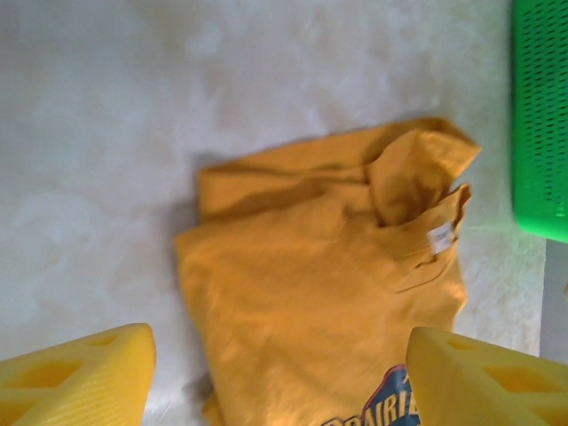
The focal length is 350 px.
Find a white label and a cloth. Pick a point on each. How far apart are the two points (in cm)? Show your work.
White label: pixel (440, 237), depth: about 25.1 cm
Cloth: pixel (318, 256), depth: about 21.5 cm
Gap in the image plane: about 9.3 cm
Depth gap = 25.1 - 21.5 = 3.6 cm
Straight-line distance = sqrt(gap in the image plane^2 + depth gap^2) = sqrt(9.3^2 + 3.6^2) = 10.0 cm
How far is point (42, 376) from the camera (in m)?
0.072
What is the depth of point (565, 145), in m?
0.387
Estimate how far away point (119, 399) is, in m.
0.076
